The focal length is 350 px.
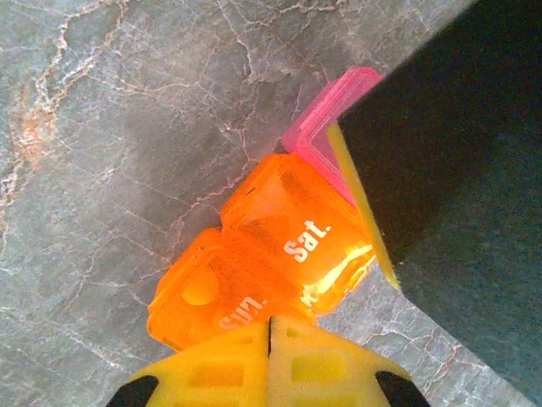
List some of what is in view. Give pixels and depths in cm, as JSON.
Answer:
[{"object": "containers", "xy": [282, 255], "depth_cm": 9.0}]

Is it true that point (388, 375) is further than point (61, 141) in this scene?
No

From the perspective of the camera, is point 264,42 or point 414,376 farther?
point 414,376

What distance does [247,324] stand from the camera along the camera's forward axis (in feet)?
0.30

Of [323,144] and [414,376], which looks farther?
[414,376]

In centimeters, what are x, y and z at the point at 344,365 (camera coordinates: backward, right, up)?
(-6.6, 1.4, -3.1)

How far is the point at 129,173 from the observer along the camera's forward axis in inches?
3.92

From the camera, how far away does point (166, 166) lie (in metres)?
0.10

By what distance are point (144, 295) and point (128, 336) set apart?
1.4 centimetres

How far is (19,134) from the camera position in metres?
0.09

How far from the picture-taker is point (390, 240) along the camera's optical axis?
0.06 metres

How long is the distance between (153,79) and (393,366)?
0.302 feet

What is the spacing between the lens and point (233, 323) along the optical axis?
0.09m

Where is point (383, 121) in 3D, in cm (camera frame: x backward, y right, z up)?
(-4.4, 1.4, 1.0)

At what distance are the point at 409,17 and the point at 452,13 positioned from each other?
0.050 feet

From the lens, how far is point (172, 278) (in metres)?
0.09

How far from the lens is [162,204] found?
0.10 m

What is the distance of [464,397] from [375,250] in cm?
11.9
